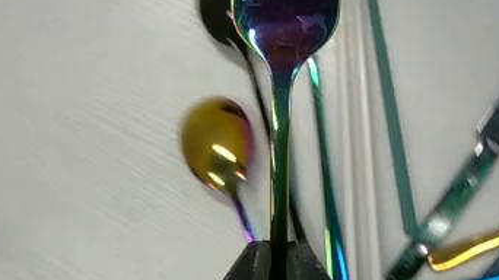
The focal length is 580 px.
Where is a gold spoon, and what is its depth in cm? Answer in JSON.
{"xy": [216, 137], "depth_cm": 29.6}
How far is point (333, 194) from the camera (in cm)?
30.5
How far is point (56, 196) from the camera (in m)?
0.319
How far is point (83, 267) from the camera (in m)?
0.316
